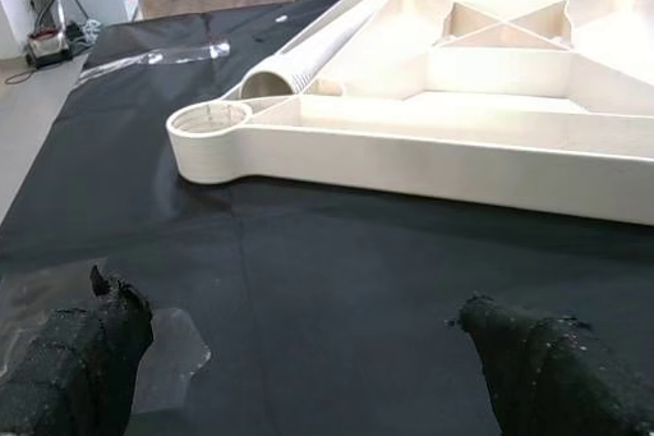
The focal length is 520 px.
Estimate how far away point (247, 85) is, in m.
0.372
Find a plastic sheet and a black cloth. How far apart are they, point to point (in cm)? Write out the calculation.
Plastic sheet: pixel (217, 49), depth: about 57.9 cm
Black cloth: pixel (335, 400), depth: about 19.3 cm
Offset across the image: about 28.3 cm
Depth offset = 57.9 - 19.3 = 38.6 cm
Total distance = sqrt(offset across the image^2 + depth offset^2) = sqrt(28.3^2 + 38.6^2) = 47.9 cm
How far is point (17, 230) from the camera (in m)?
0.319
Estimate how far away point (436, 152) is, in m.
0.277
